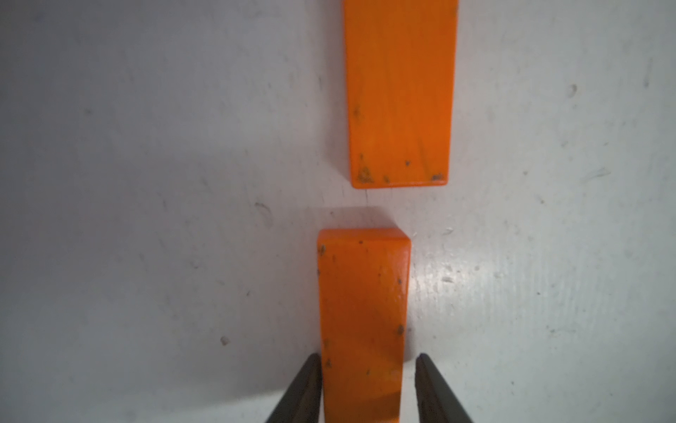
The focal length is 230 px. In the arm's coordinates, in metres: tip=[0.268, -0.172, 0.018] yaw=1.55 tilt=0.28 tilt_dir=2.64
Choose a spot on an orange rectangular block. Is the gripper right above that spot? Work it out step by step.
Orange rectangular block: at (400, 34)
Spot straight below the gripper: (356, 358)
Gap right in the image ~ 0.010 m
Gap up in the image ~ 0.100 m
Image right, in the arm's axes = (cos(yaw), sin(yaw)) = (cos(1.55), sin(1.55)) = (0.021, 1.000)
Image up, in the arm's axes = (-sin(yaw), cos(yaw)) = (-1.000, 0.021)
Move = gap right * image right + gap up * image up = 0.010 * (0.021, 1.000) + 0.100 * (-1.000, 0.021) = (-0.100, 0.012) m
New position = tip + move = (0.268, -0.172) + (-0.100, 0.012) = (0.168, -0.160) m
Distance to move = sqrt((-0.100)**2 + 0.012**2) = 0.101 m
Lined up (within 0.02 m)? 0.101 >= 0.02, so no
